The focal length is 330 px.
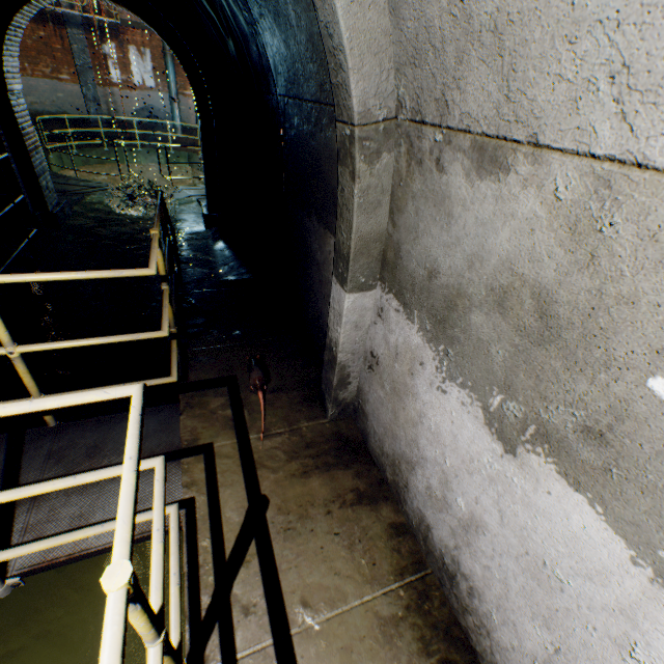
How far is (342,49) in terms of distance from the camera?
4.71ft

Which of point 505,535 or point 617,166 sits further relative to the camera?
point 505,535

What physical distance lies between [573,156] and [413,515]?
6.90ft

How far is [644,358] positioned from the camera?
876 millimetres

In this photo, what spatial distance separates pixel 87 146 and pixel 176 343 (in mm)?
17327

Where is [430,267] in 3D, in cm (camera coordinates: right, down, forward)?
(49, -32, 166)

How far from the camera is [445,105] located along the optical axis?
1.31 meters

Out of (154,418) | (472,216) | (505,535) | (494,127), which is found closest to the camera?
(494,127)

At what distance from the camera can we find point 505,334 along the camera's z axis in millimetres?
1294

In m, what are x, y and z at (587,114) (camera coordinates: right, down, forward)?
(0.66, -0.56, 0.85)

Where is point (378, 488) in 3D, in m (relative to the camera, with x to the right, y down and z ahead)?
(0.34, 1.15, 2.44)

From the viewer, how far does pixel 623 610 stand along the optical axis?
3.41 ft

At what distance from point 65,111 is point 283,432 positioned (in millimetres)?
21726

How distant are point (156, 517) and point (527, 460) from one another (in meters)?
1.55

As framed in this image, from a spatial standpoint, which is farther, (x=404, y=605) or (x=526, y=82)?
(x=404, y=605)

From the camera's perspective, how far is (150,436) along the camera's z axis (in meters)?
2.58

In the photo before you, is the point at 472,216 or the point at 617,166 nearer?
the point at 617,166

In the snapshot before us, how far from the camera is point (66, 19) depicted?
1474 cm

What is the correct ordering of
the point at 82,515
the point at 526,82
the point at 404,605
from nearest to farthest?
1. the point at 526,82
2. the point at 404,605
3. the point at 82,515

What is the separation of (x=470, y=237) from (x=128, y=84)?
2296 cm

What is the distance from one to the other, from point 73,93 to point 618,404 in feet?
76.7

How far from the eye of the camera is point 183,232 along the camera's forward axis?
823 centimetres

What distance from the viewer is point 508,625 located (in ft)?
4.94
